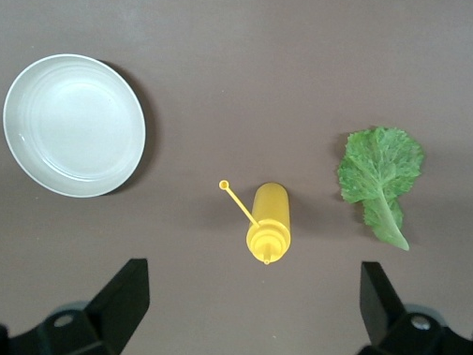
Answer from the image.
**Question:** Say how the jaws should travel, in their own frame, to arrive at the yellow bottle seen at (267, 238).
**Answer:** 0.2 centimeters to the left, 7.0 centimeters down and 20.8 centimeters forward

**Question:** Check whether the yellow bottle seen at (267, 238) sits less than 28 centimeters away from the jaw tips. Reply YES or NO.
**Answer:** YES

